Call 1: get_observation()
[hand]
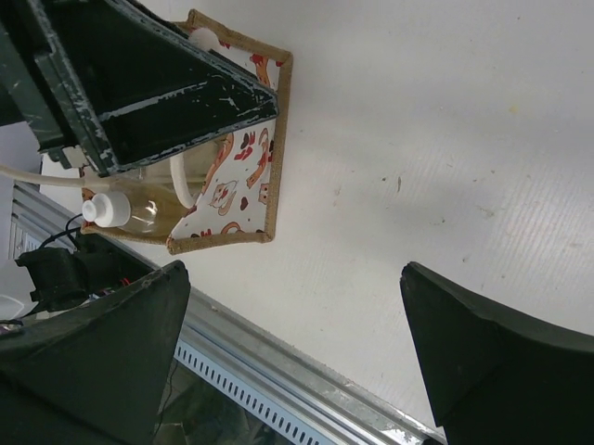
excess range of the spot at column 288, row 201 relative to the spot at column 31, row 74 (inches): 11.6
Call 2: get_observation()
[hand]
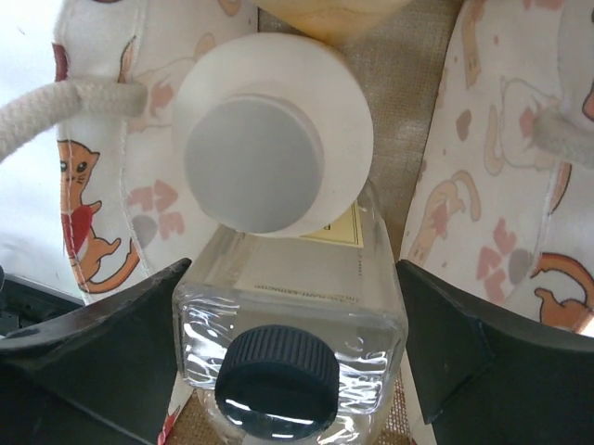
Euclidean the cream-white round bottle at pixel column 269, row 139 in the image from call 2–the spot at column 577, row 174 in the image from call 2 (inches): 3.6
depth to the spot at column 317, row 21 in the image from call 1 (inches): 15.3
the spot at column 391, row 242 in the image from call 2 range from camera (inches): 10.5
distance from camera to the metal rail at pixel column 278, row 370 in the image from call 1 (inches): 18.4
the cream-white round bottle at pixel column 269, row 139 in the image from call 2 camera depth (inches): 3.7
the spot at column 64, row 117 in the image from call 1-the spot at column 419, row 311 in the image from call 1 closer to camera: spot at column 419, row 311 in the image from call 1
